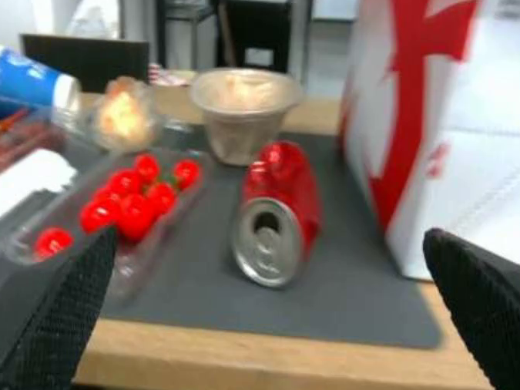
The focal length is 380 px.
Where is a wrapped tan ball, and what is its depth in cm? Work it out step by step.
Location: (122, 115)
Edge pixels: (93, 124), (154, 107)
Size in the image = sqrt((154 - 93)**2 + (124 - 107)**2) = 63 px
Real size ~ 8.0 cm
Distance from the camera = focal length * real size / size in the image = 380 * 8.0 / 63 = 48.3 cm
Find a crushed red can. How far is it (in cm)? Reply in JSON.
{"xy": [276, 211], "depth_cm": 27.5}
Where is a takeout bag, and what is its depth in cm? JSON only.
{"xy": [491, 96], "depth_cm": 25.8}
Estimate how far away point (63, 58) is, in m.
0.721
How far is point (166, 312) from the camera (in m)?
0.265
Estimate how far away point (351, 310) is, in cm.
27.3
